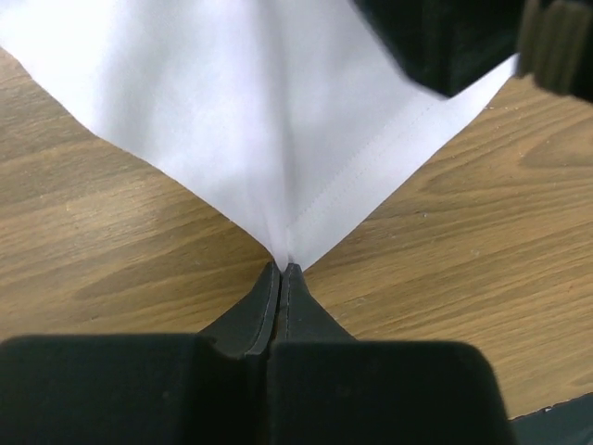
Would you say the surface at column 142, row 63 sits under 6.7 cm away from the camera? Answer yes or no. No.
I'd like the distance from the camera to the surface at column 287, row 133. ~12.8 cm.
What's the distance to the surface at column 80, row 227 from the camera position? ~12.9 cm.
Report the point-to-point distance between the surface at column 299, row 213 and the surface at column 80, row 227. ~8.0 cm.
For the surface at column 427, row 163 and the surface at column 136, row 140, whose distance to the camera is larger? The surface at column 427, row 163.
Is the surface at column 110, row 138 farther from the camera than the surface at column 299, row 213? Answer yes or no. No.
